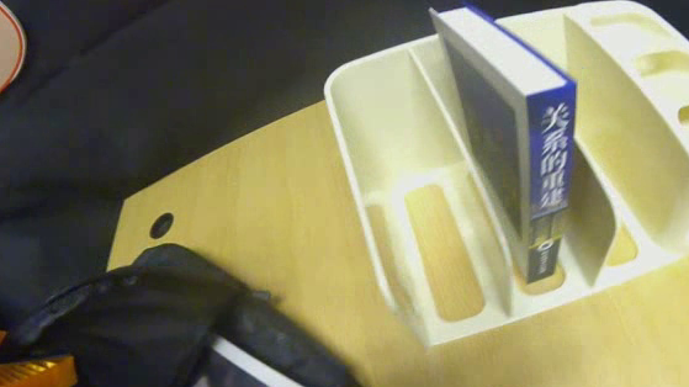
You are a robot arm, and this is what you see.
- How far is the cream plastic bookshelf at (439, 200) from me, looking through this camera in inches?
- 16.5 inches.
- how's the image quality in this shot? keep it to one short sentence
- it's a bit soft and blurry, with low detail overall.
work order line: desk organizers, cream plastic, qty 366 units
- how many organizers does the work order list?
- 366 units
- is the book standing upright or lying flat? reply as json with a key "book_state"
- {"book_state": "upright"}
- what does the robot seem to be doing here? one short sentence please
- it seems to be putting a book into a desktop organizer or taking it out.
